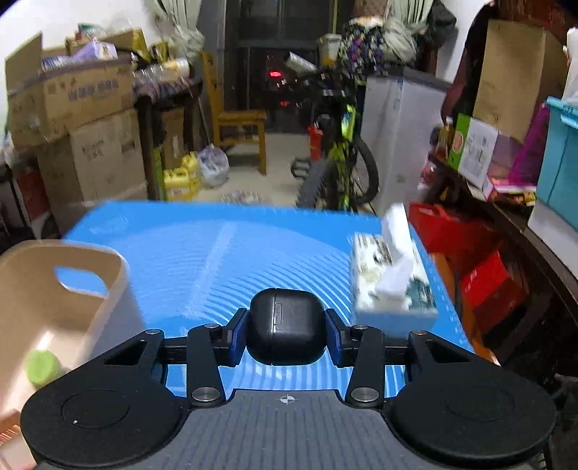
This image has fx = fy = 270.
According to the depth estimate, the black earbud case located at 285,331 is 116 millimeters from the camera.
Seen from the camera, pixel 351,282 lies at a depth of 332 millimeters.
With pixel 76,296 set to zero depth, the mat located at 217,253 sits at 165 millimeters.
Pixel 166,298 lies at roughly 313 millimeters from the camera.
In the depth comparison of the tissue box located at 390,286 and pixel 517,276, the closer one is the tissue box located at 390,286.
